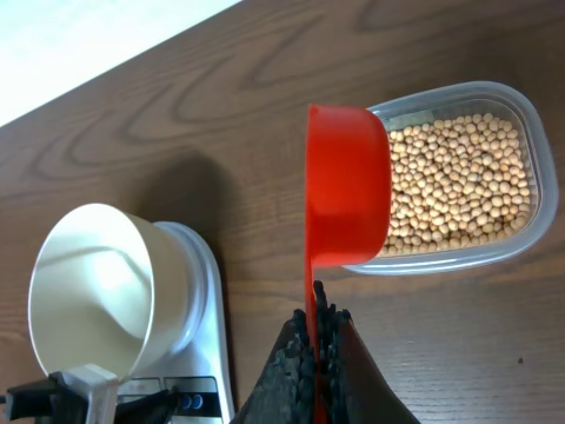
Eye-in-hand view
**Question:** The small white rectangular digital scale at (x=204, y=318) and the spot at (x=509, y=344): which one is nearer to the camera?
**Answer:** the spot at (x=509, y=344)

**Question:** If I'm looking through this camera, how far away is the spot at (x=101, y=389)? Roughly is fine.
**Answer:** 0.29 meters

**Question:** Is the spot at (x=423, y=286) farther from the camera than the spot at (x=147, y=34)?
**Answer:** no

**Question:** Order the spot at (x=441, y=143) and the spot at (x=160, y=59) by distance to the camera: which is closest?
**Answer:** the spot at (x=441, y=143)

**Question:** How far from the camera would you say the spot at (x=173, y=145) is? Roughly is fine.
**Answer:** 0.47 meters

**Question:** Judging from the image, how far is the small white rectangular digital scale at (x=204, y=318) from the spot at (x=423, y=286)? Roughly is fine.
**Answer:** 0.21 meters

